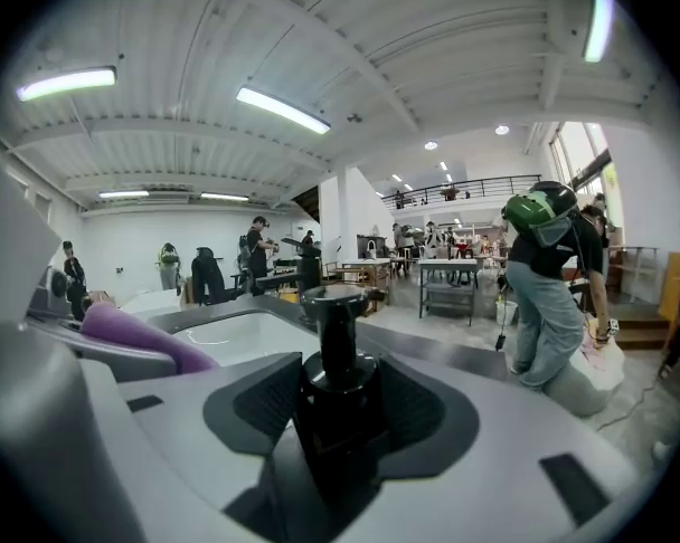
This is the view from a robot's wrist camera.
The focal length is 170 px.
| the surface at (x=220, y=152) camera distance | 91 in |
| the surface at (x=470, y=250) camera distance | 88 in |
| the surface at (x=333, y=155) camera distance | 120 in |
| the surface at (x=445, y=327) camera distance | 70 in |
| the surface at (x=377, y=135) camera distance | 94 in |
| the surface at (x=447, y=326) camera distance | 71 in |
